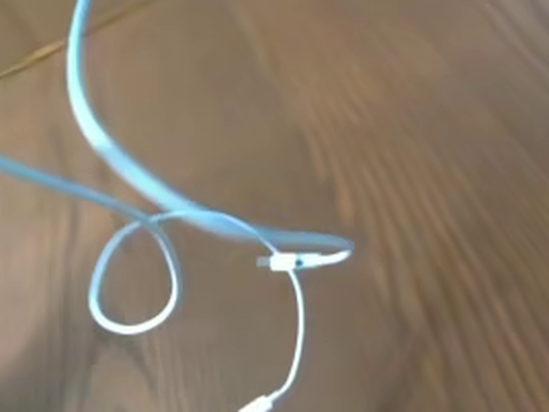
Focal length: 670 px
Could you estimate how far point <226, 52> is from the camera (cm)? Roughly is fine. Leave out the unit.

75

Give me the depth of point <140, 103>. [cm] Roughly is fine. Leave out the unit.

74

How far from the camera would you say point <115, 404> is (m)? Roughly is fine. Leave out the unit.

0.49

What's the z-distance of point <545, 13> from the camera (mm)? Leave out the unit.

603

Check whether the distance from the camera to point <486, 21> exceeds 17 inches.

Yes

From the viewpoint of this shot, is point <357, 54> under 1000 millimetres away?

Yes

